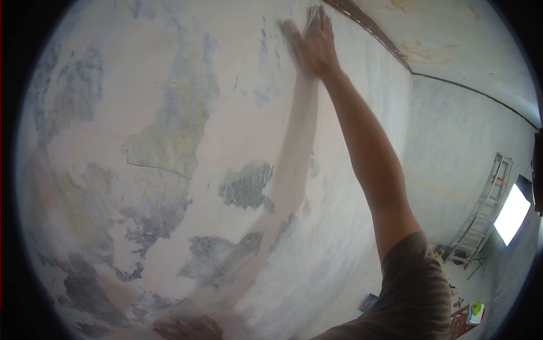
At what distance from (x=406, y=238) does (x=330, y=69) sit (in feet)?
0.952

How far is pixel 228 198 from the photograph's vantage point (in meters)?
0.236

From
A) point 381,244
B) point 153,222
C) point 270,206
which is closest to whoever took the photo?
point 153,222

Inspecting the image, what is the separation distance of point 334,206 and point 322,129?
27.8 cm

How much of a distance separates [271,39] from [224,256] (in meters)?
0.355

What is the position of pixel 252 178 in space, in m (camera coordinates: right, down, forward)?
(-0.043, 0.010, 0.259)

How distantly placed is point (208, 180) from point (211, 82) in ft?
0.395

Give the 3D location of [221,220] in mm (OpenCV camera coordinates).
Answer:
(-87, 72, 237)

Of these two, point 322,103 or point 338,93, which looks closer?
point 338,93

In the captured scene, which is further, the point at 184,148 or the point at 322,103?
the point at 322,103

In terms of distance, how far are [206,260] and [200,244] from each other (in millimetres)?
38

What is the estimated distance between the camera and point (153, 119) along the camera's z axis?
136 millimetres

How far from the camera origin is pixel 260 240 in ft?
1.028

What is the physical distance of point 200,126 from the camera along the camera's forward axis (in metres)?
0.179

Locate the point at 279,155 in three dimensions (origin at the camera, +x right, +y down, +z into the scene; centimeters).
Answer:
(-0.4, -2.6, 28.7)

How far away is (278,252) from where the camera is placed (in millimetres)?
374

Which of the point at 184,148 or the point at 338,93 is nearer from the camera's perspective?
the point at 184,148

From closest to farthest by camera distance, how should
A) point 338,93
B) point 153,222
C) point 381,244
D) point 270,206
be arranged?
point 153,222 → point 381,244 → point 338,93 → point 270,206

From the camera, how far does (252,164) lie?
251 millimetres

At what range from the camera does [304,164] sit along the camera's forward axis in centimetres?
34.8

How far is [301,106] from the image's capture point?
0.289 metres

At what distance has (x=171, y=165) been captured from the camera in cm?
16.6

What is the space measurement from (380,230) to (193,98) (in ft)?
1.053
